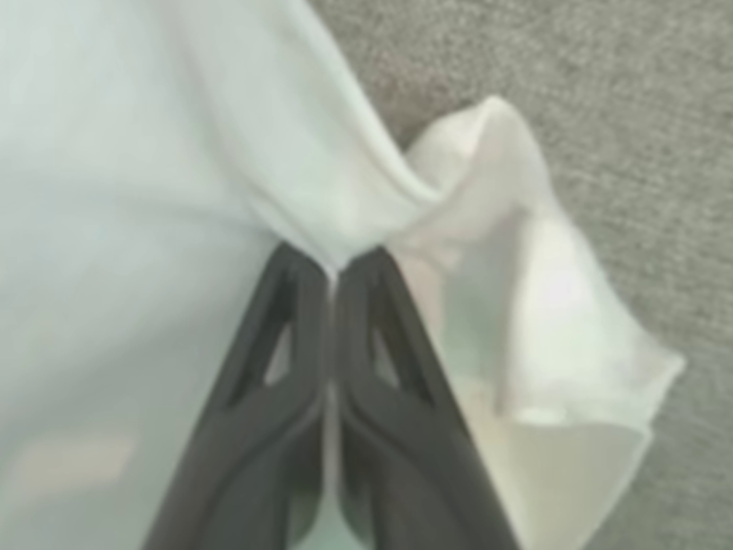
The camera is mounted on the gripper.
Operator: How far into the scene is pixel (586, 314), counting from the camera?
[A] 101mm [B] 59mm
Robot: [A]
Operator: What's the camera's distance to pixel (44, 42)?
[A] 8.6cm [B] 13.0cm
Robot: [A]
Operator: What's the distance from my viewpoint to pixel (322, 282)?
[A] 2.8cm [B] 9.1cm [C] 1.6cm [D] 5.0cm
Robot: [B]
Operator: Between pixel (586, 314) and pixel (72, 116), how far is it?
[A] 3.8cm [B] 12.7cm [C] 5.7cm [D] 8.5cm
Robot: [C]
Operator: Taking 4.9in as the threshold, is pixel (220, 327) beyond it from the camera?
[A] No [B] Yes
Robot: [A]
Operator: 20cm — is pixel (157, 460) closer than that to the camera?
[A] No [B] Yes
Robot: [B]
